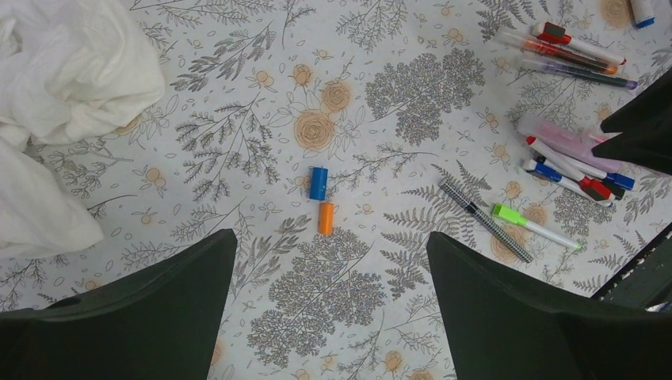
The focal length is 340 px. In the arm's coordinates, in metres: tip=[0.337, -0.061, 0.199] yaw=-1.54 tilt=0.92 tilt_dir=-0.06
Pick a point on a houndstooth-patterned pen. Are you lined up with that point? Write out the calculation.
Houndstooth-patterned pen: pixel (448, 188)
Spot straight below the gripper: (310, 220)
Error right in the image: about 0.140 m
Error up in the image: about 0.034 m
Image right, in the arm's axes = (cos(yaw), sin(yaw)) = (cos(-1.54), sin(-1.54)) = (0.031, -1.000)
Image up, in the arm's axes = (-sin(yaw), cos(yaw)) = (1.000, 0.031)
Move = error right * image right + error up * image up = 0.140 * (0.031, -1.000) + 0.034 * (1.000, 0.031) = (0.038, -0.139) m
New position = tip + move = (0.337, -0.061) + (0.038, -0.139) = (0.375, -0.200) m
Distance to move = sqrt(0.038^2 + (-0.139)^2) = 0.144 m
Lined up (within 0.02 m)? 0.144 >= 0.02, so no
